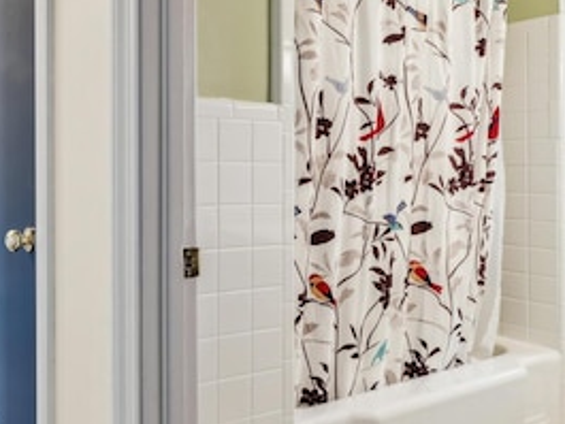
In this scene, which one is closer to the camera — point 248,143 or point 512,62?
point 248,143

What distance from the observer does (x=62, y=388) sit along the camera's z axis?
155 centimetres

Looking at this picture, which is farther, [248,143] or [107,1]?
[248,143]

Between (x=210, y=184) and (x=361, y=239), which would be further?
(x=361, y=239)

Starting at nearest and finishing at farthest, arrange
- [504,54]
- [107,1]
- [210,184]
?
[107,1]
[210,184]
[504,54]

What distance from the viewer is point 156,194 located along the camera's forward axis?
4.18 feet

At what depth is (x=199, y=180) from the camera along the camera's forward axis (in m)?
1.61

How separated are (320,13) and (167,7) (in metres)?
0.88

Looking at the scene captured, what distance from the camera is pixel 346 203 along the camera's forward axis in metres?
2.21

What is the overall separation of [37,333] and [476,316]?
185cm

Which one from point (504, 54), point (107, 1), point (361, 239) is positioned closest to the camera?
point (107, 1)

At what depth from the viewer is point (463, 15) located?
2.60m

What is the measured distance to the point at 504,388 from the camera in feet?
8.36

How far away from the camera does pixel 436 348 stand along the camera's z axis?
101 inches

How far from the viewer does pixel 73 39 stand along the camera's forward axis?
56.0 inches

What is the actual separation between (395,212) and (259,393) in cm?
90

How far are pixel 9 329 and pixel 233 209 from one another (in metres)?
0.81

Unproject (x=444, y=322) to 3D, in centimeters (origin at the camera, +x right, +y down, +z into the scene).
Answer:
(56, 40, 259)

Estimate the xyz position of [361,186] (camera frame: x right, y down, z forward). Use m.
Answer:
(0.24, -0.09, 2.25)

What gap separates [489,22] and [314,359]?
1526 millimetres

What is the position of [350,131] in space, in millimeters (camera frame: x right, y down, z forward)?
(205, -277, 2177)

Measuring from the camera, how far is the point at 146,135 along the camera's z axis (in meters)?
1.26

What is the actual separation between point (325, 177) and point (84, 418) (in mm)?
1090
